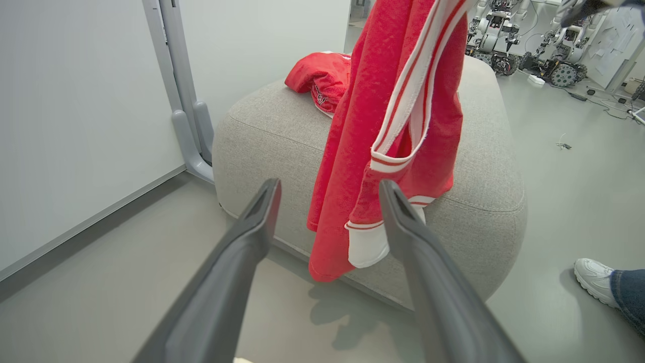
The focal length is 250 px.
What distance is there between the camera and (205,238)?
60.1cm

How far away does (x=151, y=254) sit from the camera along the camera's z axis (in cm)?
54.9

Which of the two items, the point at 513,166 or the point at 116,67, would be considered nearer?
the point at 513,166

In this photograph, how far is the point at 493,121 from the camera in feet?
1.575

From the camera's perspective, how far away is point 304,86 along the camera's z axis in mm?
447

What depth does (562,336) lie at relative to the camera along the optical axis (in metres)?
0.486

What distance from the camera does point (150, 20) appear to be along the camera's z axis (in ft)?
1.642

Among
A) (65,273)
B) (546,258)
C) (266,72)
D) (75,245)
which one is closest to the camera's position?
(65,273)

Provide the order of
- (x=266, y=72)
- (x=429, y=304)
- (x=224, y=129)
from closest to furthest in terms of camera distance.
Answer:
1. (x=429, y=304)
2. (x=224, y=129)
3. (x=266, y=72)

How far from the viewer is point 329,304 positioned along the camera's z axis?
1.667ft

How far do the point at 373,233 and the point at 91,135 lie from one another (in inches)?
23.15

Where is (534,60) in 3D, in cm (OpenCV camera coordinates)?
(219.6, -117.1, 245.6)

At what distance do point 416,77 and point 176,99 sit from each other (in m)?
0.645

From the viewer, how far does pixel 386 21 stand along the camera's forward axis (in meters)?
0.168

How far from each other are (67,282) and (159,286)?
0.195m

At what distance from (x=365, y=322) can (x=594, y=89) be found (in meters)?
3.171

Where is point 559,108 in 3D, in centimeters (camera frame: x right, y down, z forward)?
(177.6, -48.4, 177.8)

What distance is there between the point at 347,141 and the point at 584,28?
3233mm

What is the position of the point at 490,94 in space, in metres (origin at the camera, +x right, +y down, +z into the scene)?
(0.442, -0.210, 0.642)

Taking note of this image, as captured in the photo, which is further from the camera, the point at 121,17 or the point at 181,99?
the point at 181,99

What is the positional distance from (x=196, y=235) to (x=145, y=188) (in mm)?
184

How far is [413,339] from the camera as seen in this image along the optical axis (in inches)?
18.49

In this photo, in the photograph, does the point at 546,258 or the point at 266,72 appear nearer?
the point at 546,258
